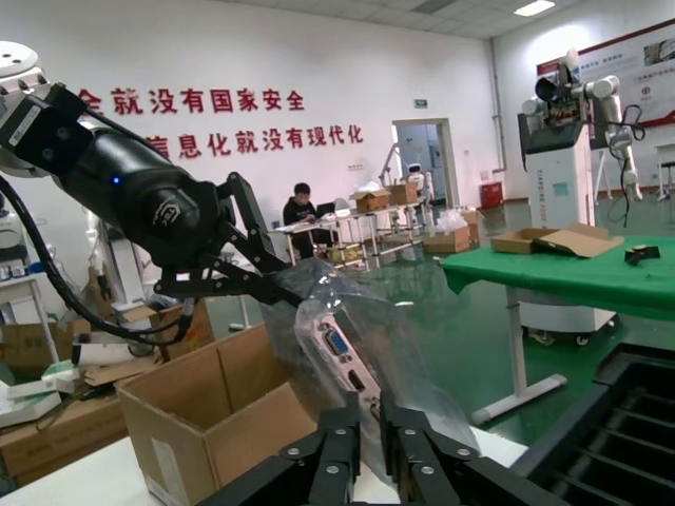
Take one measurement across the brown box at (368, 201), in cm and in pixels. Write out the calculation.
True size ≈ 38.8 cm
Edges: (356, 203), (389, 198)
Size in the image = √((389 − 356)² + (203 − 198)²) = 33 px
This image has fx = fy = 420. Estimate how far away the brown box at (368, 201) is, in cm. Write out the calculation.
Distance from the camera = focal length × true size ÷ size in the image = 420 × 38.8 ÷ 33 = 493.8 cm
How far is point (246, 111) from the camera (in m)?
5.17
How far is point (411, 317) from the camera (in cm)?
317.1
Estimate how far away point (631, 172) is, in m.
2.29
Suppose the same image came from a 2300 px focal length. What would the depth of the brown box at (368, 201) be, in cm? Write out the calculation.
Distance from the camera = focal length × true size ÷ size in the image = 2300 × 38.8 ÷ 33 = 2704.2 cm
